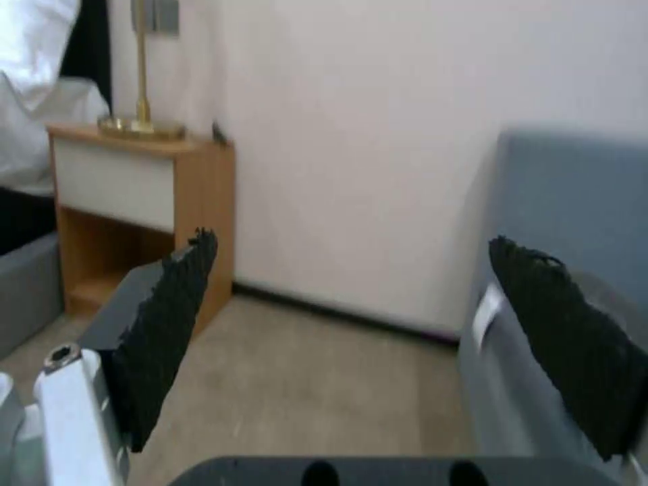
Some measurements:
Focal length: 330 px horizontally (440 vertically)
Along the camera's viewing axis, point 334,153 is 1.067 m out.
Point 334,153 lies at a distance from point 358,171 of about 0.089 m.
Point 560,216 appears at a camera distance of 0.809 m.
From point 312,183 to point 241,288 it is 0.410 m.
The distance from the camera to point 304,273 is 1.166 m.
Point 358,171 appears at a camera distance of 1.061 m.
